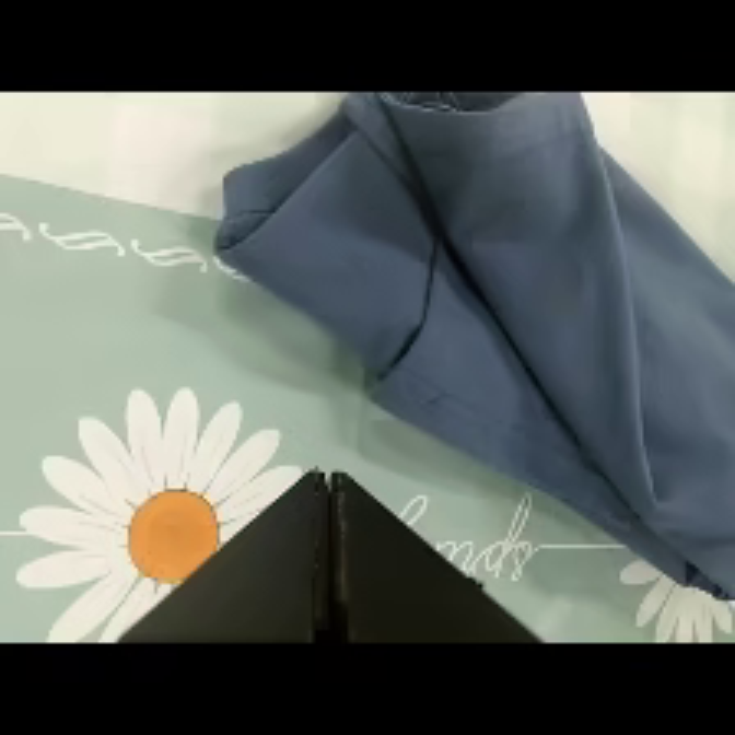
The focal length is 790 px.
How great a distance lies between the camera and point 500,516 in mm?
398

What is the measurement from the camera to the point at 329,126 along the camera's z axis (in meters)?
0.349

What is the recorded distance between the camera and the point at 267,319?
34.0 centimetres

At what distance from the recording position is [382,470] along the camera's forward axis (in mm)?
366

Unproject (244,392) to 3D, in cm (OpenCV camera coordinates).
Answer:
(-4.2, 0.5, 33.5)

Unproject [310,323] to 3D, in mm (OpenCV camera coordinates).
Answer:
(-14, -25, 350)

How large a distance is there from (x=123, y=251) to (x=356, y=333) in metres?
0.103

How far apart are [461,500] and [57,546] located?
18.8 centimetres

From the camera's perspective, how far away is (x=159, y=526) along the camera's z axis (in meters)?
0.317

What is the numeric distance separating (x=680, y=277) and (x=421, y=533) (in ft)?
0.702

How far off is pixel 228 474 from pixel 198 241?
0.321 feet

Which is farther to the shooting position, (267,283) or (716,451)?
(716,451)

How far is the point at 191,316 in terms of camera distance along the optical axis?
324 millimetres

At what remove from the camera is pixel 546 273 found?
35.7cm

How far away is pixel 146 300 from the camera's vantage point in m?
0.316

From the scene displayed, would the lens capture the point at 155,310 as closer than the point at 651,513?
Yes

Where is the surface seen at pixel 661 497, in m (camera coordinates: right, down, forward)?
(0.165, 0.060, 0.407)

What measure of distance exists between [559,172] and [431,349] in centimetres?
9.5

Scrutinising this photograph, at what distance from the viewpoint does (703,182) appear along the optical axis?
465mm

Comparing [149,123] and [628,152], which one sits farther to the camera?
[628,152]

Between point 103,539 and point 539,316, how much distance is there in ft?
0.699
